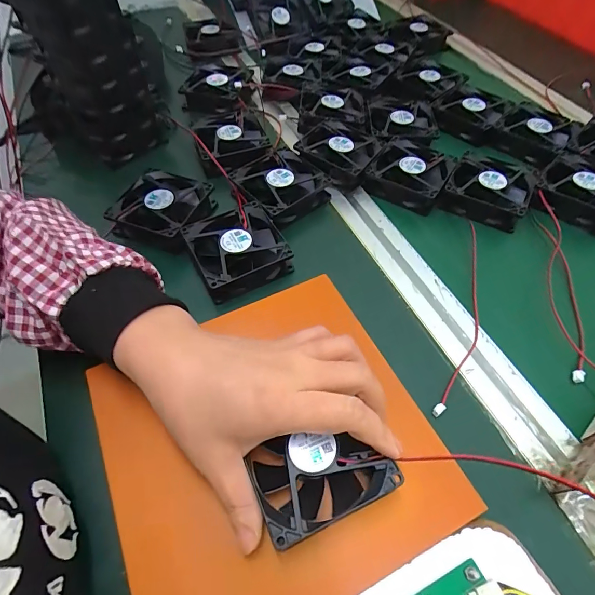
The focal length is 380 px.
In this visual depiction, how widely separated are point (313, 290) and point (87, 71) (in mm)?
353

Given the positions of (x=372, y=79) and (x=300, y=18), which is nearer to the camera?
(x=372, y=79)

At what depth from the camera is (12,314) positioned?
0.845ft

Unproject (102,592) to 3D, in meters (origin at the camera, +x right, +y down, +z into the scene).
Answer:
(-0.114, 0.173, 0.225)

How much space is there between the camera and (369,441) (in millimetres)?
211

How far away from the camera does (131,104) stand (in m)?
0.438

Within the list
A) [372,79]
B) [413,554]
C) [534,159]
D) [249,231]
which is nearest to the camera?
[413,554]

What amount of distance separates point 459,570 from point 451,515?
0.027 m

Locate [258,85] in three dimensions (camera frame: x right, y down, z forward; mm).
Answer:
(-54, -290, 525)

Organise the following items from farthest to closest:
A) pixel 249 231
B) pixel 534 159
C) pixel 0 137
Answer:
pixel 534 159
pixel 0 137
pixel 249 231

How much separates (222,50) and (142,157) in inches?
10.61

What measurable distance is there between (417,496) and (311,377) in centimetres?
10.2

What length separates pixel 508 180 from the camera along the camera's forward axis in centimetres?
40.1

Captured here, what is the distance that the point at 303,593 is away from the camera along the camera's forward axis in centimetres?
21.0

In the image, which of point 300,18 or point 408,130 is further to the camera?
point 300,18

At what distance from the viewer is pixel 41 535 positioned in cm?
19.4

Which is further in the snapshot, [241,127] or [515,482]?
[241,127]

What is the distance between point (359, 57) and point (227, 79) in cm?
18.6

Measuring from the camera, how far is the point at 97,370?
276 mm

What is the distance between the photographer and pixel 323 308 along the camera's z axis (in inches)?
12.72

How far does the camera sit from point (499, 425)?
0.280 m

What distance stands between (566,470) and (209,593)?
23.8cm

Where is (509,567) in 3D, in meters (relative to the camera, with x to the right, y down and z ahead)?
(0.120, 0.152, 0.216)
